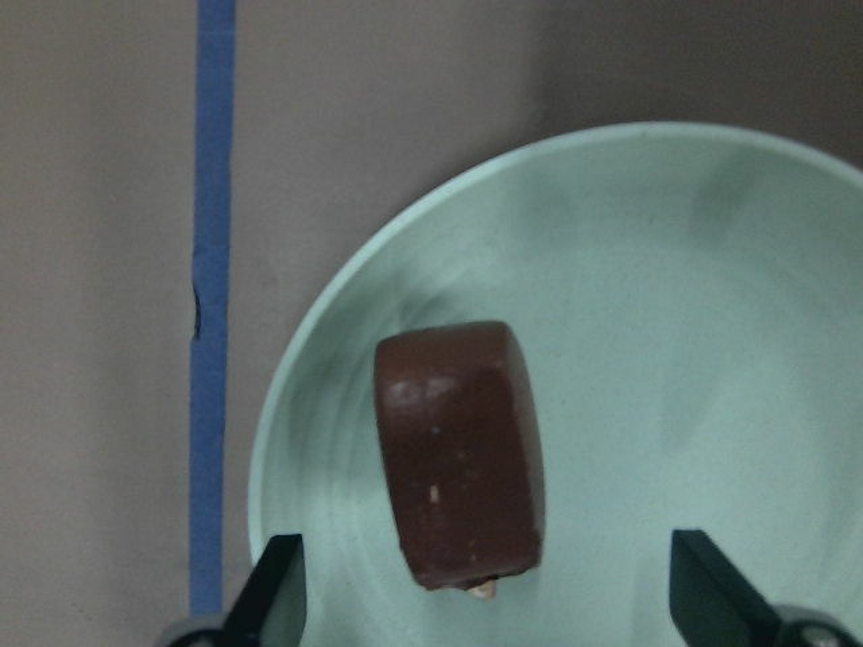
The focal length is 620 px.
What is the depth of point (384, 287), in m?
0.16
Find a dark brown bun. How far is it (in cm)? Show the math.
Location: (459, 471)
Endpoints: (441, 327), (482, 585)
Size in pixels = sqrt((482 - 441)^2 + (585 - 327)^2) = 261 px
Actual size: about 6.1 cm
Distance = focal length * actual size / size in pixels = 620 * 6.1 / 261 = 14.5 cm
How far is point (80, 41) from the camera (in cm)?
16.0
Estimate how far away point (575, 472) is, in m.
0.18
